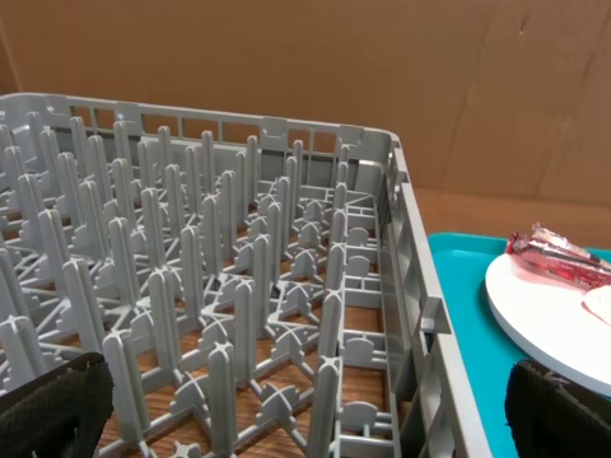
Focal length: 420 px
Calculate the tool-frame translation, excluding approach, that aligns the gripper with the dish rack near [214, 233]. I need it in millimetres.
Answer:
81 millimeters left, then 83 millimeters down
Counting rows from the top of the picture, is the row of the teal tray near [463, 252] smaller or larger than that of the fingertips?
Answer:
smaller
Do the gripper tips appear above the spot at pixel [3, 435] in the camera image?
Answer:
yes
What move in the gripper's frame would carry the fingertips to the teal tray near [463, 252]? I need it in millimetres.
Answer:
170 millimeters right, then 153 millimeters down, then 332 millimeters forward
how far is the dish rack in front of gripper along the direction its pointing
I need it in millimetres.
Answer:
239 millimeters
